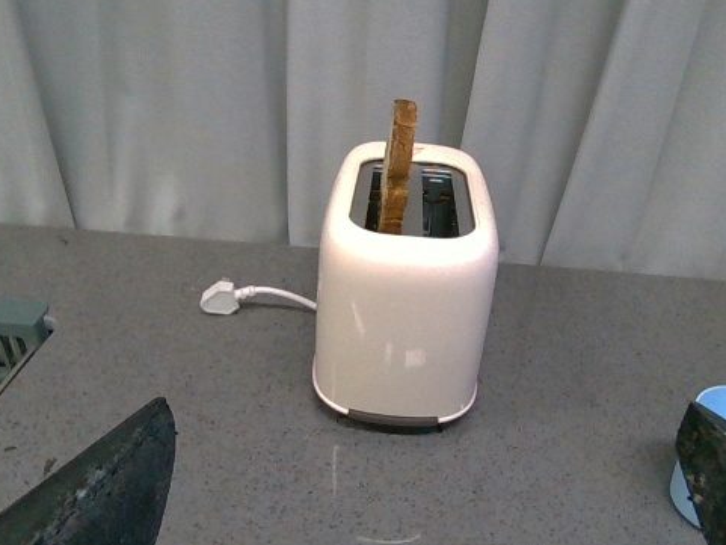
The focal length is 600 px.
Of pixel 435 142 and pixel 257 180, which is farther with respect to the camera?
pixel 257 180

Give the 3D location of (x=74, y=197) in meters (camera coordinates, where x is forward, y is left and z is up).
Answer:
(0.746, 0.354, 0.092)

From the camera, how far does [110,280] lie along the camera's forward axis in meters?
0.655

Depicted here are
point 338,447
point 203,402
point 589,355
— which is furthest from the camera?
point 589,355

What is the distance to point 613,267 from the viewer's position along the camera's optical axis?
71.8 cm

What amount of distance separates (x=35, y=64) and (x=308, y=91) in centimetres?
30.2

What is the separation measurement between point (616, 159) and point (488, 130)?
0.458 feet

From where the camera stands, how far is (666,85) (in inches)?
23.63

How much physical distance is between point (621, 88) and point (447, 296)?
13.34 inches

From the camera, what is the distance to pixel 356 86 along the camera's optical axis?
646 millimetres

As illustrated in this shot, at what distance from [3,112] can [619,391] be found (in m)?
0.711

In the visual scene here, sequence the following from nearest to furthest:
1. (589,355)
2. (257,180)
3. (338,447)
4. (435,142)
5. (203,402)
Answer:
(338,447), (203,402), (589,355), (435,142), (257,180)

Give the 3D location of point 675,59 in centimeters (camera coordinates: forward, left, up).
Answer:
(58.8, -30.1, 20.5)

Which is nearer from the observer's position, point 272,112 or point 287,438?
point 287,438

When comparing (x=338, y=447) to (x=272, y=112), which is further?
(x=272, y=112)

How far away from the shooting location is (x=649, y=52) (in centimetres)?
58.6

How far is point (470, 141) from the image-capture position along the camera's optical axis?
65.0cm

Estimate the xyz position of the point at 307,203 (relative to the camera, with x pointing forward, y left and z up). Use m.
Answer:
(0.716, 0.066, 0.081)

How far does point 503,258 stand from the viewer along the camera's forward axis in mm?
728

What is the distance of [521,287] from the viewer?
684 mm

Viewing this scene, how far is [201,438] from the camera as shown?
1.509 feet

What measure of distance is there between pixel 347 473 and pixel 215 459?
0.328ft

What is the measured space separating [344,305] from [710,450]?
0.343 metres
